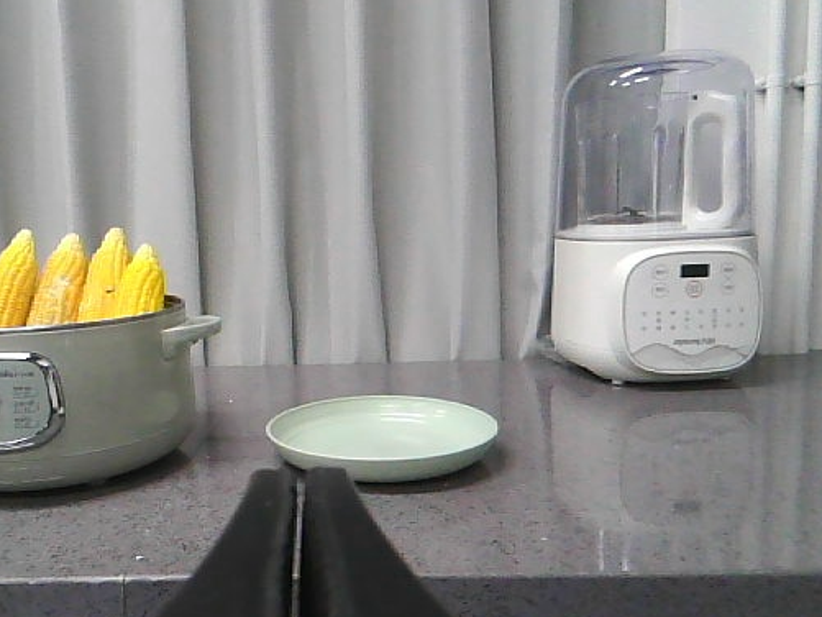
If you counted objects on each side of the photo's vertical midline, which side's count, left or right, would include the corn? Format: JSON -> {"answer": "left"}
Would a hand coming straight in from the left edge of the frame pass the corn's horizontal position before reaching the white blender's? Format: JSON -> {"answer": "yes"}
